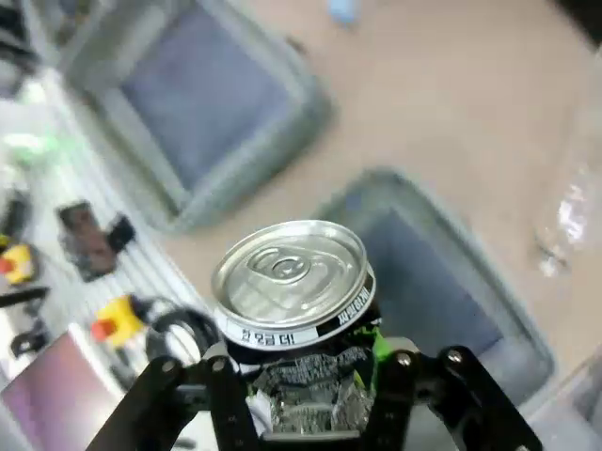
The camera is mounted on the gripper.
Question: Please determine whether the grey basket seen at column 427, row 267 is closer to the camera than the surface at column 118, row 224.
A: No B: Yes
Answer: B

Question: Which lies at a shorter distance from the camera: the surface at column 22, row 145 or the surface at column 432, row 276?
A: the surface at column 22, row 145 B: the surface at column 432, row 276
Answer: B

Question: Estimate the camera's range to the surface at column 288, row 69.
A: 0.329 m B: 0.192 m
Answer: A

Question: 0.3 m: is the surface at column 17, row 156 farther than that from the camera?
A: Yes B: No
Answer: A

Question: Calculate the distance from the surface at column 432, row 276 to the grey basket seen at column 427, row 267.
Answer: 0.011 m.

